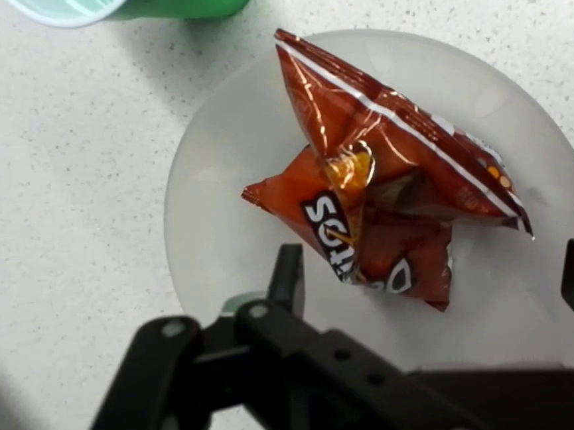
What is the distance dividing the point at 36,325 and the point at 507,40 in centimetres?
42.7

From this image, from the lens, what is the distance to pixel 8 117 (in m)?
0.396

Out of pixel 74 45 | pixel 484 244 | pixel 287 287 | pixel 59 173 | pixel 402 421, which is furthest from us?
pixel 59 173

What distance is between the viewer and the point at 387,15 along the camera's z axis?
0.268m

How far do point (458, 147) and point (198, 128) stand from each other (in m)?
0.136

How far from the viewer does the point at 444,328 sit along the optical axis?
299mm

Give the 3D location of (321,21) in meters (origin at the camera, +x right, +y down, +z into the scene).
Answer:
(0.020, -0.113, 0.284)

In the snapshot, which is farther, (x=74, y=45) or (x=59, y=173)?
(x=59, y=173)

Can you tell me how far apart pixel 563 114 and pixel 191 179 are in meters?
0.202

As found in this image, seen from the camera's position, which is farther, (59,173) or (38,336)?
(38,336)

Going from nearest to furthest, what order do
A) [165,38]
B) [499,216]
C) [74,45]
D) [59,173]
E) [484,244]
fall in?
[499,216], [484,244], [165,38], [74,45], [59,173]

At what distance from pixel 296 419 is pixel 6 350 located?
45.3cm

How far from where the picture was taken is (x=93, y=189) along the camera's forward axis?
38.2cm

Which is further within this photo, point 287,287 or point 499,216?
point 499,216

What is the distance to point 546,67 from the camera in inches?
9.54

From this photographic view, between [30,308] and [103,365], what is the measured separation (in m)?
0.080

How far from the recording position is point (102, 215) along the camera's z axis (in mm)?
385

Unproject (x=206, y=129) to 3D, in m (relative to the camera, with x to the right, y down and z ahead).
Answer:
(-0.042, -0.045, 0.263)

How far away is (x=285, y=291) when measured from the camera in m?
0.128

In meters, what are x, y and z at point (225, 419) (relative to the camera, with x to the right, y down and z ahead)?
(-0.047, 0.162, 0.393)

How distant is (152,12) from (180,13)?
0.027m

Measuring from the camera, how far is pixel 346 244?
0.707 feet

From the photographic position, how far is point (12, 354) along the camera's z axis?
467 millimetres
